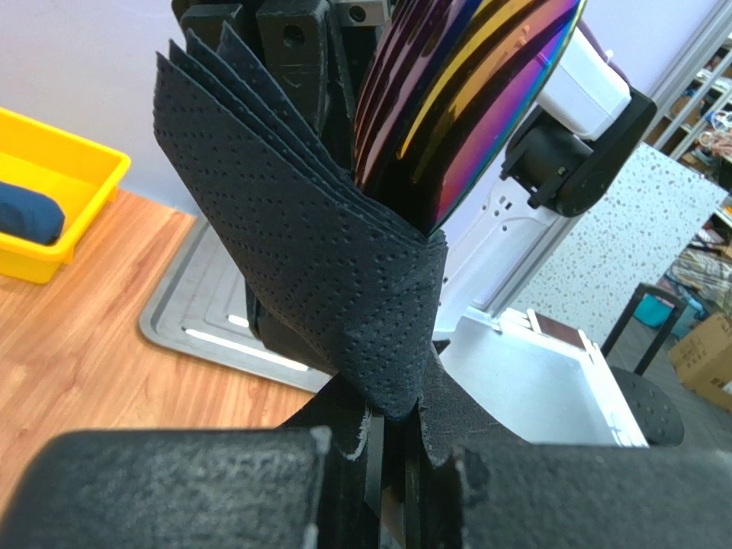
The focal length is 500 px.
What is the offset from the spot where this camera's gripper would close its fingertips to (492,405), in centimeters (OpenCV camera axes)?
(18.9, 18.4, 61.3)

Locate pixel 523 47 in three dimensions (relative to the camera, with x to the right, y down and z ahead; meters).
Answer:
(0.024, -0.034, 0.073)

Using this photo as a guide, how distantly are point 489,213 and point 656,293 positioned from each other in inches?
52.32

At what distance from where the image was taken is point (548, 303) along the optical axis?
8.738ft

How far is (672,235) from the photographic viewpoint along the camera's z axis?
8.007 feet

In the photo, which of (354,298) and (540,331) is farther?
(540,331)

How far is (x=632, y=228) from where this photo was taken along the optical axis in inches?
95.83

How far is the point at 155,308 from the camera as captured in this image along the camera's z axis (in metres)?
0.614

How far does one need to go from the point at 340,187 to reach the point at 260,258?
0.020 metres

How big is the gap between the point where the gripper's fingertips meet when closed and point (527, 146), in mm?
389

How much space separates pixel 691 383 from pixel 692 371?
8.5cm

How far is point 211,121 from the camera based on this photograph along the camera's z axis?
0.083 meters

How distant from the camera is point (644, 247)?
8.123 ft

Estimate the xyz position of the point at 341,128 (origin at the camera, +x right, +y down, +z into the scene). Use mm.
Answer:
(-9, -57, 196)

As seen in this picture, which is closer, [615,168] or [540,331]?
[615,168]

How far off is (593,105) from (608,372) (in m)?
0.751

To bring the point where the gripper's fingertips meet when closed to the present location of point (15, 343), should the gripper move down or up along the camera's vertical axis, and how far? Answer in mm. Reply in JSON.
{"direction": "down", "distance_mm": 48}

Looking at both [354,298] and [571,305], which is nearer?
[354,298]

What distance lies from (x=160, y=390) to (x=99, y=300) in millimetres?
140

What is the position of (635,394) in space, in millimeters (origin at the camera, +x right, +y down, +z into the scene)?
(748, 333, 1317)

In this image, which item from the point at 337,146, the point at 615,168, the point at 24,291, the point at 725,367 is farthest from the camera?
the point at 725,367

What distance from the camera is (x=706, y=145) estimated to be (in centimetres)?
425.1

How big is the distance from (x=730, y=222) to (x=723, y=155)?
68.8cm

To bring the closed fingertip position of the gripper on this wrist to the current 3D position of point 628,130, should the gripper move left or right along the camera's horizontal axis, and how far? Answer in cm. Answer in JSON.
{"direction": "right", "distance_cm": 22.3}

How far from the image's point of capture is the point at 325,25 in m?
0.167

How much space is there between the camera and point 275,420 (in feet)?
1.882

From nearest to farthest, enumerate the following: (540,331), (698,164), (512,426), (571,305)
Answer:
(512,426) → (540,331) → (571,305) → (698,164)
